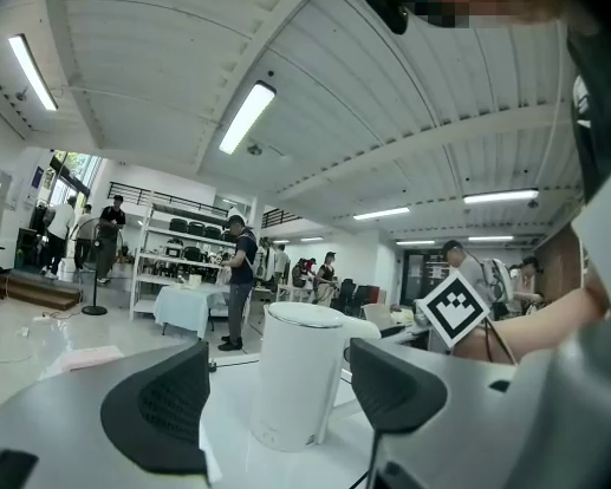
So is the surface at (285, 152) further from the camera than 1 meter, would you say?
yes
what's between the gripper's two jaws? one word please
kettle
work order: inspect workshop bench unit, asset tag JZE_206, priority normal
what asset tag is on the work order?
the asset tag on the work order is JZE_206.
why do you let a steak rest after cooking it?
so it keeps its juices
distance from camera to the kettle near (294, 375), in metres? Digits only.
0.20
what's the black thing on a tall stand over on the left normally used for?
blowing air to cool people
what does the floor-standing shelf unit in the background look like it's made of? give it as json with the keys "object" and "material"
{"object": "shelf unit", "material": "metal"}
So is the surface at (294, 203) further from the camera than 6 meters, would you say?
no
